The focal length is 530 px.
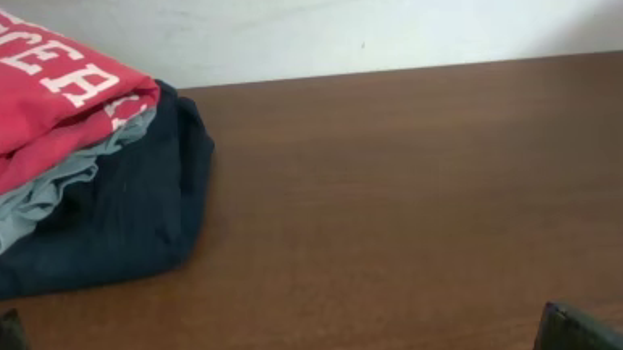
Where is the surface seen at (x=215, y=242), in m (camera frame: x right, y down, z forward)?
(-0.070, 0.049, 0.379)

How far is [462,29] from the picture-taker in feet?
2.037

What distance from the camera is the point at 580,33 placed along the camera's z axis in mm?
642

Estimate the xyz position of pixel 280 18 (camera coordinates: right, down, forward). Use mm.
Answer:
(-36, -178, 586)

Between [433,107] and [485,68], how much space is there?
0.416 ft

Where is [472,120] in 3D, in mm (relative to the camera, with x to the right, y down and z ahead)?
(157, -54, 520)

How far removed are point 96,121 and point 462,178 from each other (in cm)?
29.1

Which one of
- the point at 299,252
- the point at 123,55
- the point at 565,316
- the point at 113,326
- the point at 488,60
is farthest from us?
the point at 488,60

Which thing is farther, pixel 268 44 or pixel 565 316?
pixel 268 44

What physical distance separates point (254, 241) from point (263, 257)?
0.020m

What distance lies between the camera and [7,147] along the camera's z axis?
1.003 feet

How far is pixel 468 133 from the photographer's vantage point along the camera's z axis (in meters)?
0.502

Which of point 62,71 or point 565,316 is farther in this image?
point 62,71

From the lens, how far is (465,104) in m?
0.551

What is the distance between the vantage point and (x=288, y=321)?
31.7cm

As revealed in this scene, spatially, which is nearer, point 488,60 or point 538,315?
point 538,315

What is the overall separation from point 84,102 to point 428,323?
0.872ft

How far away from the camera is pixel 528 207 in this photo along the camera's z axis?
0.403m

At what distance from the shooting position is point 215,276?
0.350 metres

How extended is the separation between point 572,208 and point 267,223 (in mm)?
227

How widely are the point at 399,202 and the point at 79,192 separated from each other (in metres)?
0.236

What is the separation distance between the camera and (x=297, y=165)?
0.462m

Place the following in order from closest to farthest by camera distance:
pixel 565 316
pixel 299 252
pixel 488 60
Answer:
pixel 565 316
pixel 299 252
pixel 488 60
